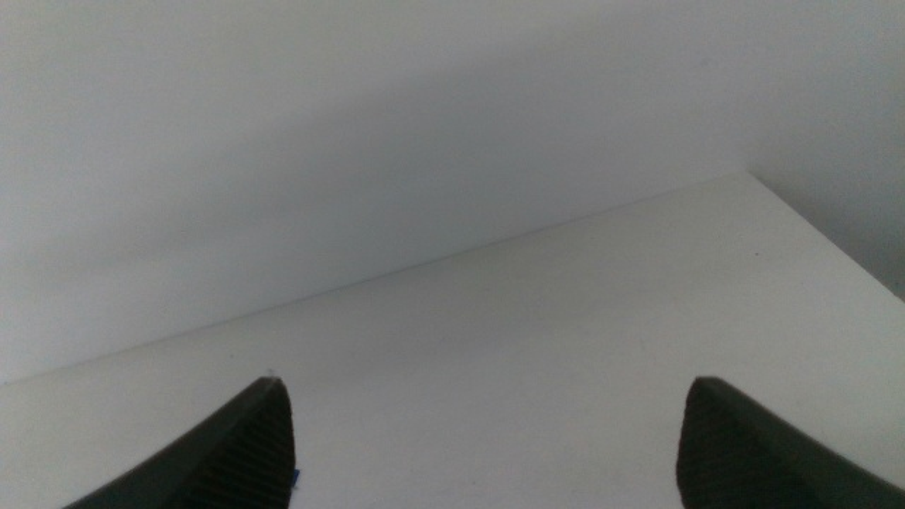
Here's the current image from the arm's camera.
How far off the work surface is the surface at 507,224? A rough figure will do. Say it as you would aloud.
Two centimetres
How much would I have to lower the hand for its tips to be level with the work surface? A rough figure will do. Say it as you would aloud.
Nineteen centimetres
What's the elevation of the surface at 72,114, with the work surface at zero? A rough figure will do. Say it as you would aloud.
Twenty-five centimetres
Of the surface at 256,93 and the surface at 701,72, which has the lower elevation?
The surface at 701,72
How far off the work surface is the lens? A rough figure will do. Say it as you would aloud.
Twenty-seven centimetres
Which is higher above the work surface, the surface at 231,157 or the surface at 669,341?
The surface at 231,157
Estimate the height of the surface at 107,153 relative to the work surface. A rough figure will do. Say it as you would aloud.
Twenty-one centimetres
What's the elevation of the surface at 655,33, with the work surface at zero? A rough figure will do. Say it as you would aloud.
Fifteen centimetres
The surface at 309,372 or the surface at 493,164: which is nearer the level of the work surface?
The surface at 309,372
